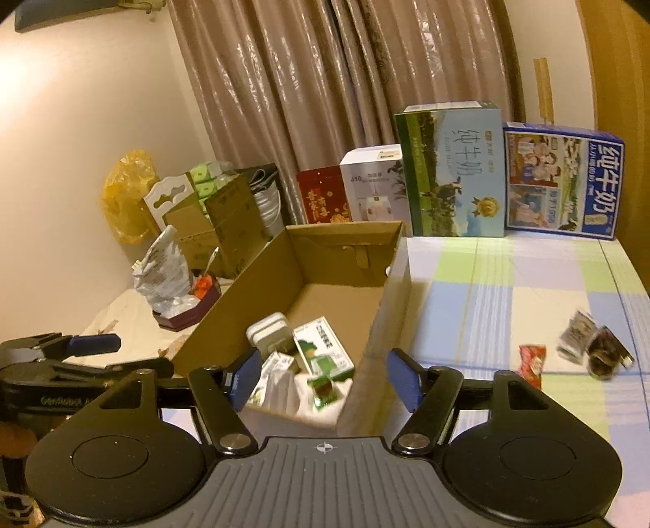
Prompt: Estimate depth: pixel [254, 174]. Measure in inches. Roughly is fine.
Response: 61 inches

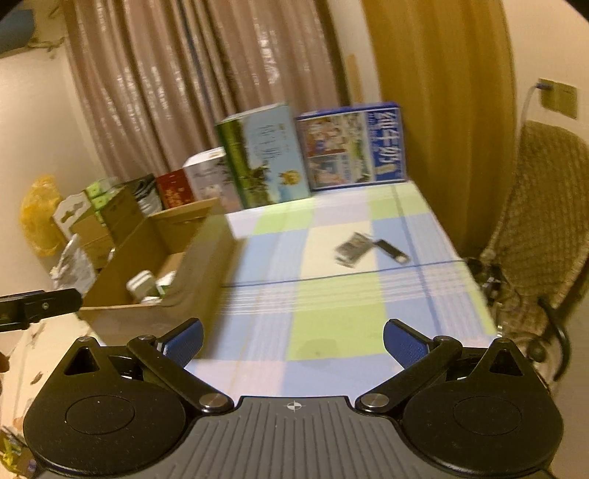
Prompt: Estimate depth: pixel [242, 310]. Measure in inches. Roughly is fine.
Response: 19 inches

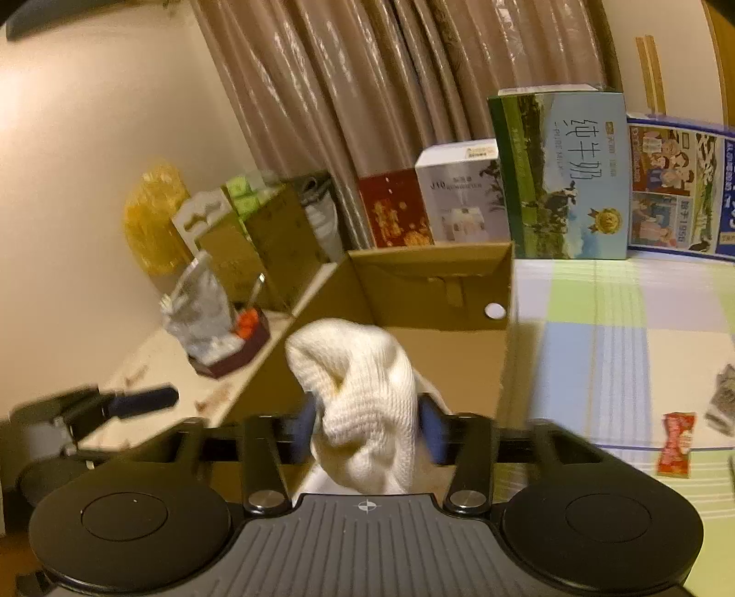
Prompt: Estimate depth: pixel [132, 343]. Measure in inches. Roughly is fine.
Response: 54 inches

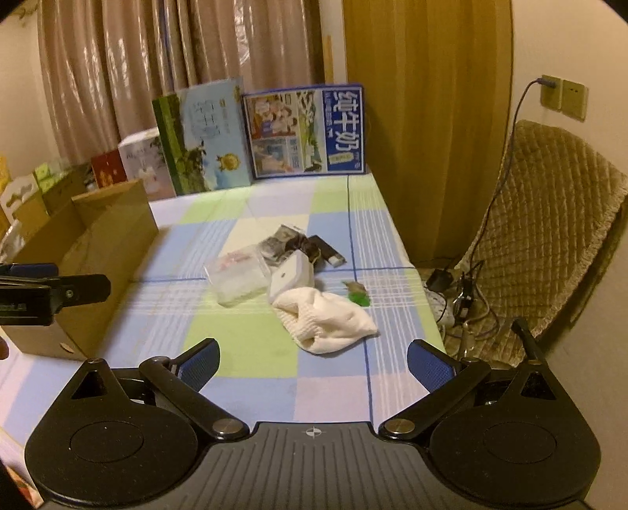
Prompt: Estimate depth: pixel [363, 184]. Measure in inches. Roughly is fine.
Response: 26 inches

